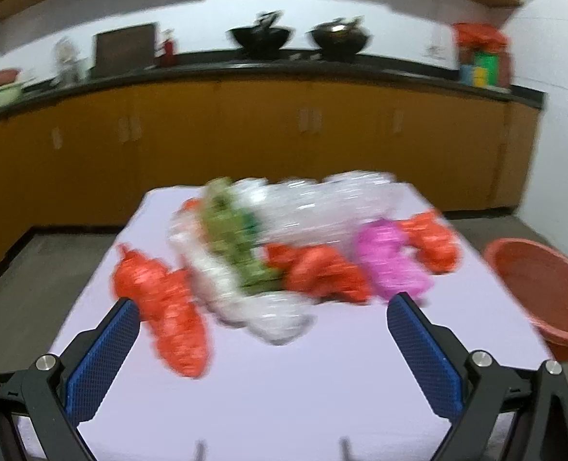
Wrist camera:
Input: From the viewpoint of this shot, is the long orange bag at pixel (168, 314) under 600 mm away?
[A] Yes
[B] No
Output: A
Input: Looking from the camera, how much further away is pixel (230, 17) than pixel (291, 108)?
[A] 206 mm
[B] 119 mm
Output: A
Input: Give me the range from the camera to the pink bag at pixel (391, 266).
[A] 338 mm
[B] 231 mm
[C] 493 mm
Output: A
Input: Find the real distance, not the image one, between the green wrapper at pixel (236, 237) and the pink bag at pixel (391, 266).
[A] 262 mm
[B] 183 mm
[C] 534 mm
[D] 374 mm
Output: B
Input: Say which is more distant from the camera: pixel (222, 424) or the green wrapper at pixel (236, 237).
[A] pixel (222, 424)
[B] the green wrapper at pixel (236, 237)
Output: B
Input: Quick one: depth of pixel (271, 459)?
[A] 382 mm
[B] 179 mm
Output: B
Input: For this photo, is pixel (154, 386) or pixel (68, 142) closer to the camera?
[A] pixel (68, 142)
[B] pixel (154, 386)
Output: B
Input: How far is it from pixel (291, 108) over to the long orange bag at pixel (168, 314)?
[A] 1075 mm
[B] 1819 mm
Output: A
